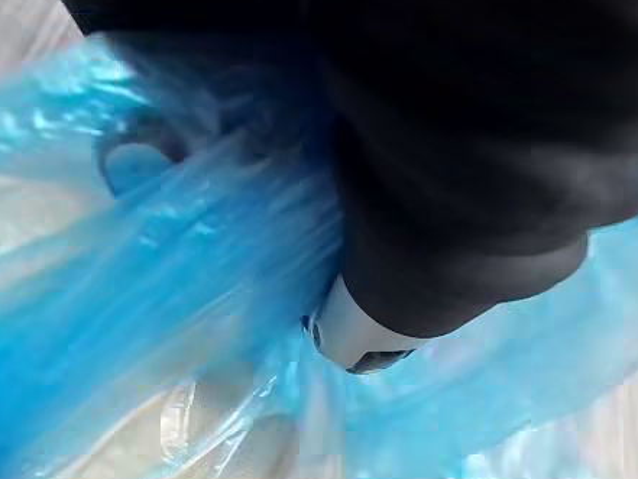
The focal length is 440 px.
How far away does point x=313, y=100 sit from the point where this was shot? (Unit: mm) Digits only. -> 99
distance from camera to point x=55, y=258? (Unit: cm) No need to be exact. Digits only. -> 12
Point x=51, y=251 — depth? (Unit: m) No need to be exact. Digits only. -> 0.12
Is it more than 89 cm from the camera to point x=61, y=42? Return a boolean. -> false
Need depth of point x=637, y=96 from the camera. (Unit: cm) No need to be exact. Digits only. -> 5
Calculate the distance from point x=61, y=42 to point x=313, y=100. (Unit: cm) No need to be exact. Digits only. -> 74
